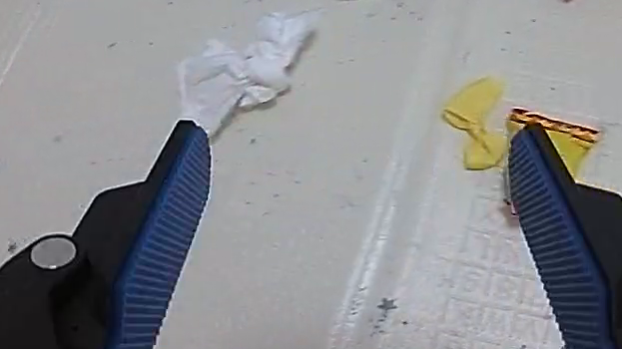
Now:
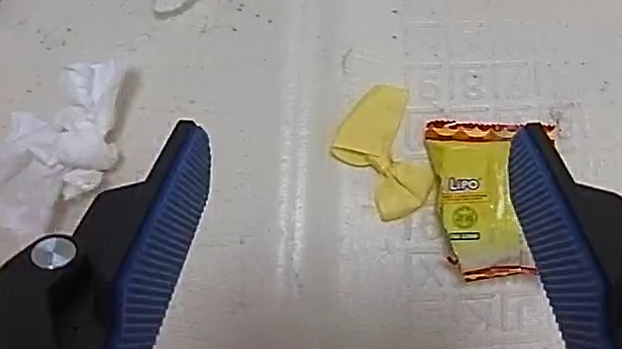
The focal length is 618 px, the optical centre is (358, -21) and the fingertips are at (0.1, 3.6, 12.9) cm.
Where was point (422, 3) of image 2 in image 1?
[528, 31]
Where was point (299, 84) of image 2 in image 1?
[429, 64]
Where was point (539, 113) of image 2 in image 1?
[589, 122]
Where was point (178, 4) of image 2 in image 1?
out of view
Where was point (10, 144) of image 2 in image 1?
[205, 58]
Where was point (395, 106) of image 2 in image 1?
[494, 93]
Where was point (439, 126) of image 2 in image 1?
[520, 113]
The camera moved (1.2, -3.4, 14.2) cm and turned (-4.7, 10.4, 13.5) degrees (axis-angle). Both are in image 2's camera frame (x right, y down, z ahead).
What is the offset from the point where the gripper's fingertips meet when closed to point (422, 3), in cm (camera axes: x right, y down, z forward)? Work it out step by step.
Match in image 1: (528, 31)
Lens distortion: small
Corrected for the turn = (528, 31) rotated by (4.7, -10.4, -13.5) degrees = (414, -47)
Disparity in y = -47 - 3 = -50 px
Pixels from centre = -47 - (-21) = -26 px
Depth = (focal length * move down - pixels from centre * move ahead) / disparity = (618 * (-3.4) - (-26) * 14.2) / (-50) = (-2101.2 - (-369.2)) / (-50) = -1732 / (-50) = 34.6 cm
Right of the camera = (x - centre x) * depth / focal length = (422 - 358) * 34.6 / 618 = 3.6 cm
Down from the camera = (y - centre y) * depth / focal length = (3 - (-21)) * 34.6 / 618 = 1.3 cm
From the fingertips = (right, down, depth) - fingertips = (3.6, 1.3, 34.6) - (0.1, 3.6, 12.9) = (3.5, -2.3, 21.7) cm
Between the fingers? no
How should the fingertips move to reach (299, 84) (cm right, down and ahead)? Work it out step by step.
Match in image 1: (429, 64)
Lens distortion: small
Corrected for the turn = (429, 64) rotated by (4.7, -10.4, -13.5) degrees = (329, 7)
Disparity in y = 7 - 84 = -77 px
Pixels from centre = 7 - (-21) = 28 px
Depth = (focal length * move down - pixels from centre * move ahead) / disparity = (618 * (-3.4) - 28 * 14.2) / (-77) = (-2101.2 - 397.6) / (-77) = -2498.8 / (-77) = 32.5 cm
Right of the camera = (x - centre x) * depth / focal length = (299 - 358) * 32.5 / 618 = -3.1 cm
Down from the camera = (y - centre y) * depth / focal length = (84 - (-21)) * 32.5 / 618 = 5.5 cm
From the fingertips = (right, down, depth) - fingertips = (-3.1, 5.5, 32.5) - (0.1, 3.6, 12.9) = (-3.2, 1.9, 19.6) cm
Between the fingers? no
